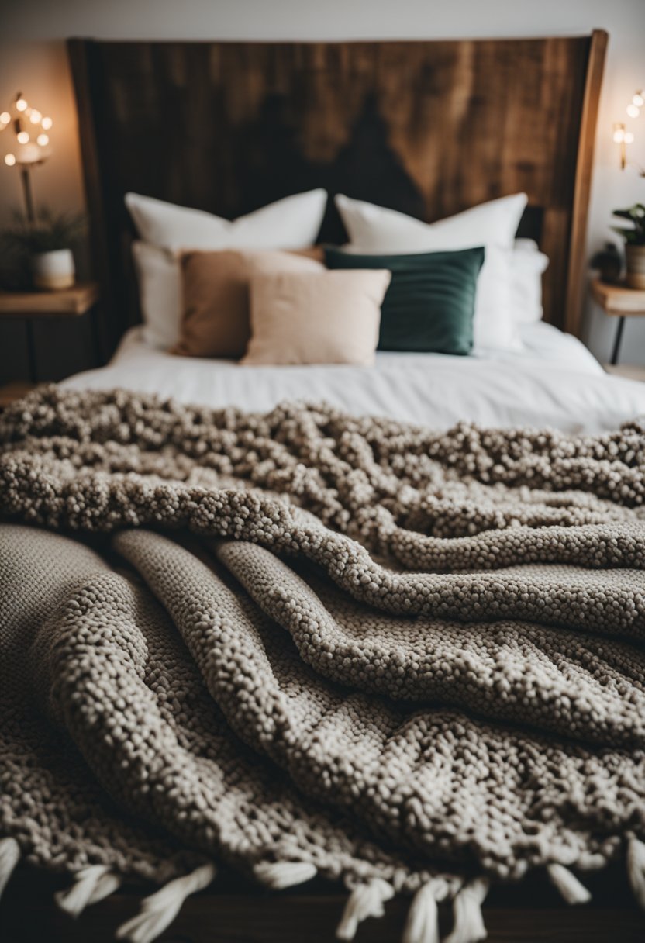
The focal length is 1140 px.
Between the beige throw pillow at pixel (226, 296) and the spot at pixel (204, 611), the one more in the foreground is the spot at pixel (204, 611).
Between the blush pink pillow at pixel (315, 316) and the wooden headboard at pixel (340, 136), the one more in the foreground is the blush pink pillow.
Between the spot at pixel (52, 402) and the dark green velvet pillow at pixel (422, 297), the one more in the foreground is the spot at pixel (52, 402).
